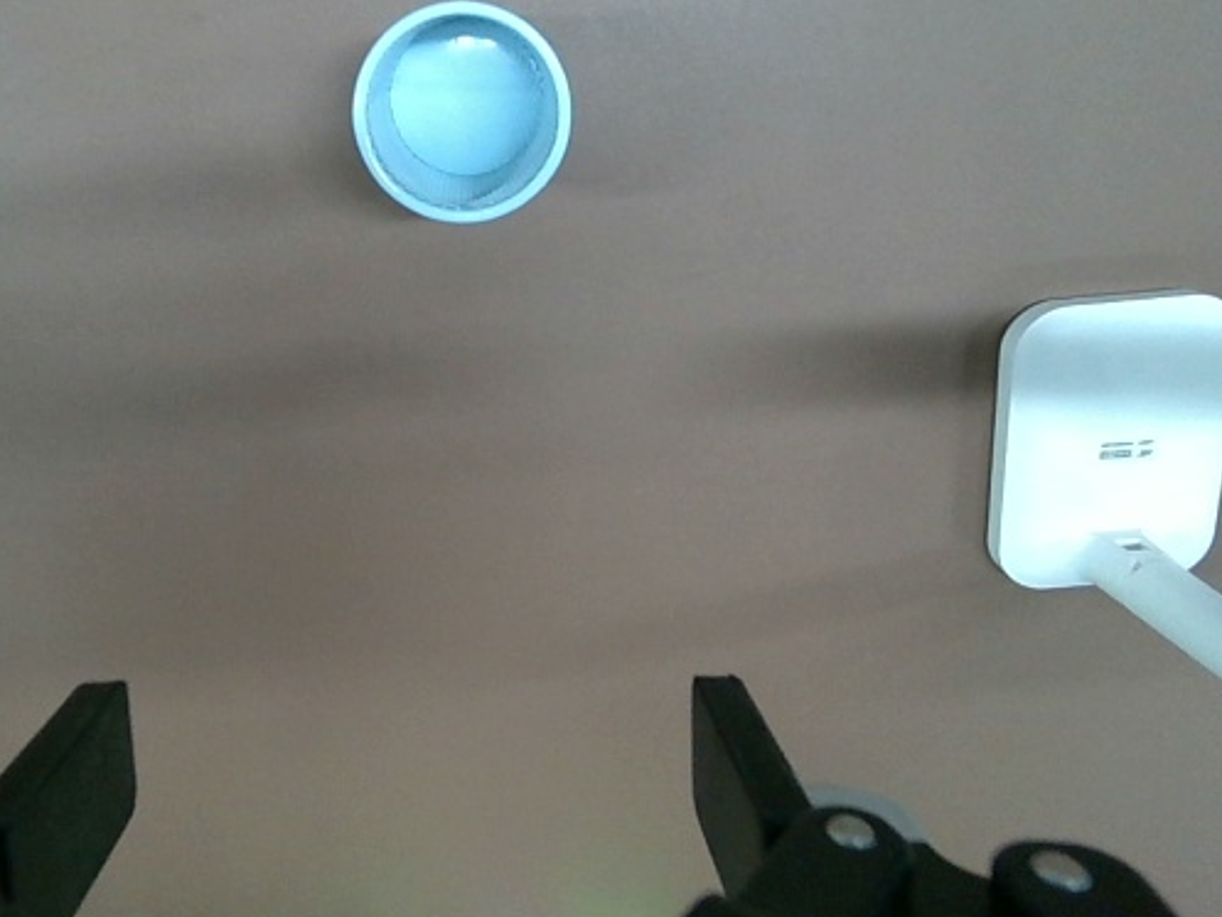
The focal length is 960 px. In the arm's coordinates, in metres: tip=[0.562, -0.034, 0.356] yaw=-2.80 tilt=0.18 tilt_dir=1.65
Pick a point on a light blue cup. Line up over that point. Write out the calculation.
Light blue cup: pixel (461, 87)
Spot straight below the gripper: (478, 268)
Error right in the picture ≈ -0.008 m
Error up in the picture ≈ 0.094 m
Picture right, in the arm's axes = (cos(yaw), sin(yaw)) = (cos(-2.80), sin(-2.80)) = (-0.942, -0.335)
Picture up, in the arm's axes = (-sin(yaw), cos(yaw)) = (0.335, -0.942)
Move = error right * picture right + error up * picture up = -0.008 * (-0.942, -0.335) + 0.094 * (0.335, -0.942) = (0.039, -0.086) m
Target = tip + move = (0.562, -0.034) + (0.039, -0.086) = (0.601, -0.120) m
Length of the move = sqrt(0.039^2 + (-0.086)^2) = 0.094 m
Already lined up (within 0.02 m)? 0.094 >= 0.02, so no
